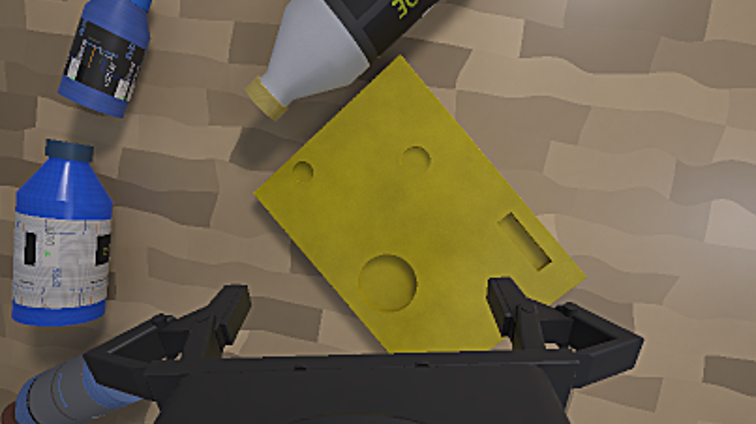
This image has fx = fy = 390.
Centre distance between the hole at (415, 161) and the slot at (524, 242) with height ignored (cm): 10.4 cm
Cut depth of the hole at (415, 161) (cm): 0.4 cm
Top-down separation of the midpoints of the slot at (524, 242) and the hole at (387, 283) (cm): 11.1 cm
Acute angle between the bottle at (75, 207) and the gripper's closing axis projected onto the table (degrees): 79°
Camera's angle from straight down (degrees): 8°
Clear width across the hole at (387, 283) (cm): 4.8 cm
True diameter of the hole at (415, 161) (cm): 2.3 cm
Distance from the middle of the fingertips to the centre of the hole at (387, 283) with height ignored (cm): 3.1 cm
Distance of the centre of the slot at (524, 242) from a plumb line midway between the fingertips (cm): 9.5 cm
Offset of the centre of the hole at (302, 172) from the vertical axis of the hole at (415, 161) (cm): 9.0 cm
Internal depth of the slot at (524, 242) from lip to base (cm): 0.7 cm
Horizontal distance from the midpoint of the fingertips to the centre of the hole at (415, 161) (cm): 6.8 cm
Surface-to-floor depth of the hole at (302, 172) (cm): 0.5 cm
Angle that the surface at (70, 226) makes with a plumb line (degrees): 39°
